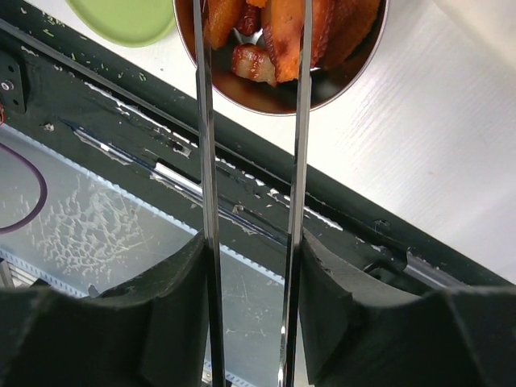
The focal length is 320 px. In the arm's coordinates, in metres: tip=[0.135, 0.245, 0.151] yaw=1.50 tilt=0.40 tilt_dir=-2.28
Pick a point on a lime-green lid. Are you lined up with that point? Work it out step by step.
Lime-green lid: pixel (130, 23)
Where the gripper would land: (310, 114)
Gap right in the image ~ -0.146 m
Gap up in the image ~ 0.062 m
Image right, in the arm's axes = (cos(yaw), sin(yaw)) = (cos(1.50), sin(1.50)) = (0.071, 0.997)
Image up, in the arm's axes = (-sin(yaw), cos(yaw)) = (-0.997, 0.071)
Move = gap right * image right + gap up * image up = -0.146 * (0.071, 0.997) + 0.062 * (-0.997, 0.071) = (-0.072, -0.141) m
Target = tip + move = (0.135, 0.245) + (-0.072, -0.141) = (0.063, 0.104) m
Length of the move = sqrt((-0.072)**2 + (-0.141)**2) = 0.158 m
Lined up (within 0.02 m)? 0.158 >= 0.02, so no
